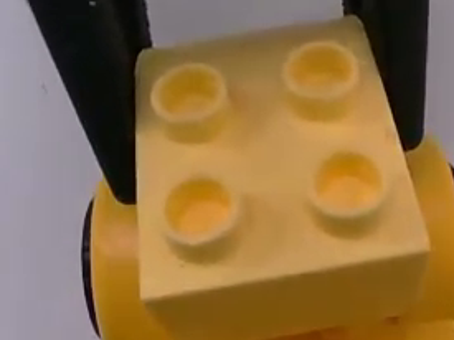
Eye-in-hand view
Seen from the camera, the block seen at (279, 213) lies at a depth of 7.8 centimetres.
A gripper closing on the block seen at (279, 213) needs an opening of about 3.3 centimetres.
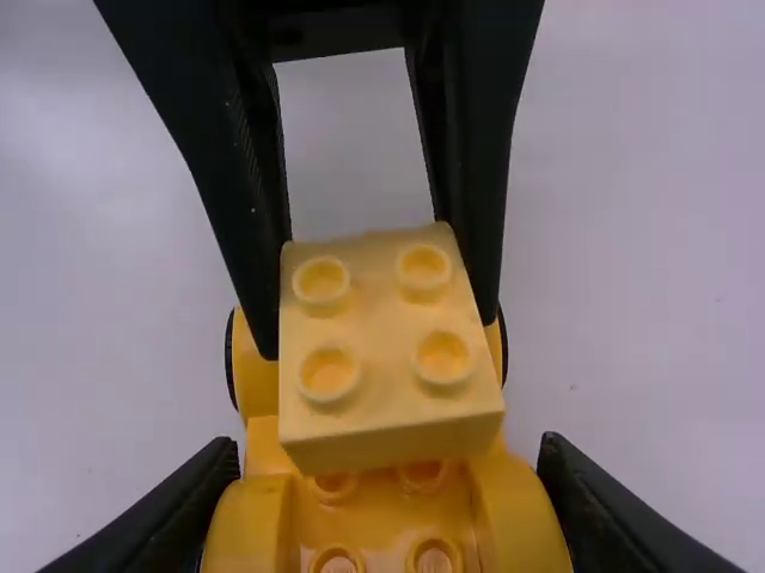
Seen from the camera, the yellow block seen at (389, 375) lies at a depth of 7.2 centimetres.
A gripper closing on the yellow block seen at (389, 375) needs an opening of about 3.3 centimetres.
